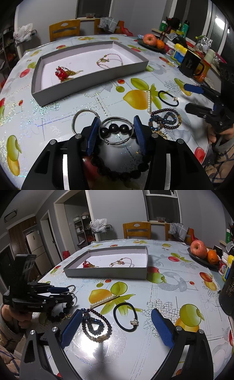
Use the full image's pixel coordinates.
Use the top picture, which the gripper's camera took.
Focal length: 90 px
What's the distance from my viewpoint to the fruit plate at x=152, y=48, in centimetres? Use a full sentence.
The distance between the lens and the fruit plate at x=152, y=48 is 43.9 centimetres.
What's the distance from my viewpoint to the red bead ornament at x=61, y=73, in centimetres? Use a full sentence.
The distance between the lens and the red bead ornament at x=61, y=73 is 17.2 centimetres.
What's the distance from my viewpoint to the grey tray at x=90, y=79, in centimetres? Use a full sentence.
The distance between the lens and the grey tray at x=90, y=79 is 16.2 centimetres.
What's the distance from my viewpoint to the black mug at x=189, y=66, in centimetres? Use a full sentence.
The distance between the lens and the black mug at x=189, y=66 is 29.0 centimetres.
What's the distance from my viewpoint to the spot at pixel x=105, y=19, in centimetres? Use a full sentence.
The distance between the lens and the spot at pixel x=105, y=19 is 85.6 centimetres.
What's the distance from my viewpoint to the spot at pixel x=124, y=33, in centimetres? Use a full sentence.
The distance between the lens and the spot at pixel x=124, y=33 is 106.1 centimetres.
